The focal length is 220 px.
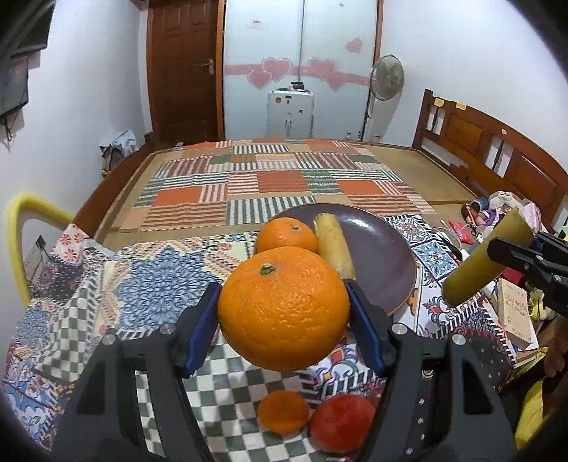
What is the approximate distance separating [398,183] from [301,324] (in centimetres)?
99.5

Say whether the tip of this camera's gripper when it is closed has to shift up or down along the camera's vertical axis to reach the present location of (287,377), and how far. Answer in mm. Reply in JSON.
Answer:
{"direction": "down", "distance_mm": 92}

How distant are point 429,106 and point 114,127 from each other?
8.678ft

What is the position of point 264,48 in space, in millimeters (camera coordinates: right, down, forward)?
(-177, -1593, 1434)

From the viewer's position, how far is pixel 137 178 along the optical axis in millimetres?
821

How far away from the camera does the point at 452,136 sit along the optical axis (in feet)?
3.448

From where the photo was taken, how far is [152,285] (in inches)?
8.74

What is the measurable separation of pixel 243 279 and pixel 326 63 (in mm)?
2208

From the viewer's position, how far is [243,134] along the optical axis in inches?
76.35

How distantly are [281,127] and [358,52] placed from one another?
46.53 inches

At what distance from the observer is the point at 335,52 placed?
1518 millimetres

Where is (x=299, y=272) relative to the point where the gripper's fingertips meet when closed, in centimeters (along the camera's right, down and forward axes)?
(0.7, -1.6, -3.8)

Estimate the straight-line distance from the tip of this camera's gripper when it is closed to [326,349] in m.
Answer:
0.053

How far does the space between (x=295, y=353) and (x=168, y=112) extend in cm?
283.4

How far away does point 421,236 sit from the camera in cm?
31.2

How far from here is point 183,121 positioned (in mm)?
2188

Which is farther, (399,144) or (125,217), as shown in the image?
(399,144)

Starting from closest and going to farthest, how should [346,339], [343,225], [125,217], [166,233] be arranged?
1. [346,339]
2. [343,225]
3. [166,233]
4. [125,217]

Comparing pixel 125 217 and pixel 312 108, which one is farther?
pixel 312 108

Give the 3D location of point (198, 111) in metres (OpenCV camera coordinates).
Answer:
(-1.009, -1.383, 2.159)

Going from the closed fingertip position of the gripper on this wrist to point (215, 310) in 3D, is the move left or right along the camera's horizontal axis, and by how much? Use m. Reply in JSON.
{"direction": "left", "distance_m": 0.032}

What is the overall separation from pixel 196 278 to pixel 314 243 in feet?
0.464

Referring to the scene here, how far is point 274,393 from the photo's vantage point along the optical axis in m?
0.126

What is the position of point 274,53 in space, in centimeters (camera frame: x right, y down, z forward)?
(-8.7, -156.2, 147.9)

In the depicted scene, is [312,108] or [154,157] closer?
[154,157]

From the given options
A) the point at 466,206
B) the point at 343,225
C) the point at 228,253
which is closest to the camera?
the point at 228,253

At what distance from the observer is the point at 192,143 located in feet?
7.853
